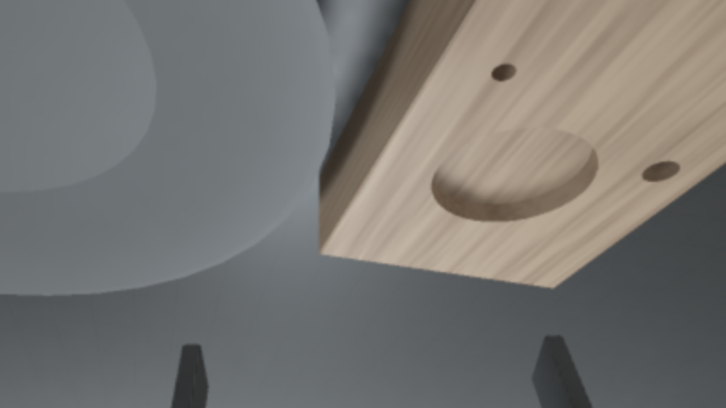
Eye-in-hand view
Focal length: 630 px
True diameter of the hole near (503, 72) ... 5 millimetres
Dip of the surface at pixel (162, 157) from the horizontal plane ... 23 deg
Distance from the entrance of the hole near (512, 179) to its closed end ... 5 millimetres
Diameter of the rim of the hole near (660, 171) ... 8 millimetres
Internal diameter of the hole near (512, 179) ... 36 millimetres
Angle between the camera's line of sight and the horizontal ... 33 deg
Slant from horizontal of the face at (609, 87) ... 0 deg
